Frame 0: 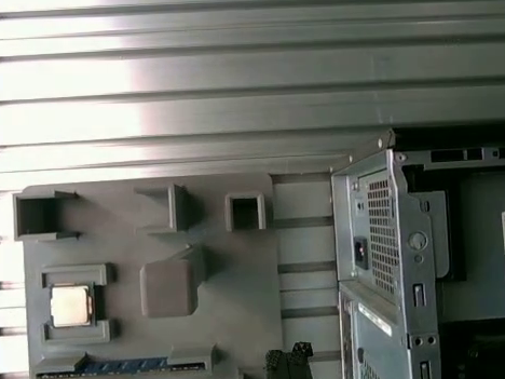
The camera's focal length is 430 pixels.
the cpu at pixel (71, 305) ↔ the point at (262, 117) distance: 23 cm
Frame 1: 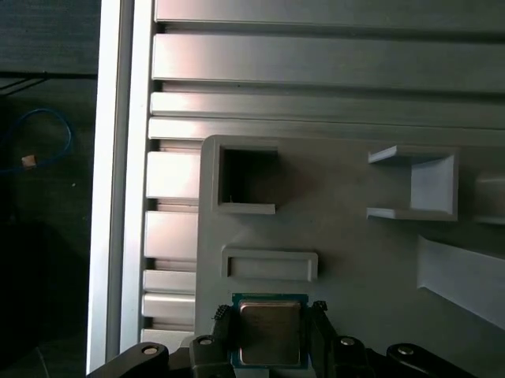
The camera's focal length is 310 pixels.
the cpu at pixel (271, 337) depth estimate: 15 cm
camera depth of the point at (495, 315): 14 cm
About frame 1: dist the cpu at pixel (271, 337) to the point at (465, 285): 10 cm
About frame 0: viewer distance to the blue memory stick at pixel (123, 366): 35 cm
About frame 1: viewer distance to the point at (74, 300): 108 cm
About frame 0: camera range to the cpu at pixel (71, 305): 35 cm
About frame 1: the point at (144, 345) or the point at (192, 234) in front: the point at (144, 345)
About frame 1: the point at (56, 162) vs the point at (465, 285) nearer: the point at (465, 285)
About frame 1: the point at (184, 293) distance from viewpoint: 21 cm
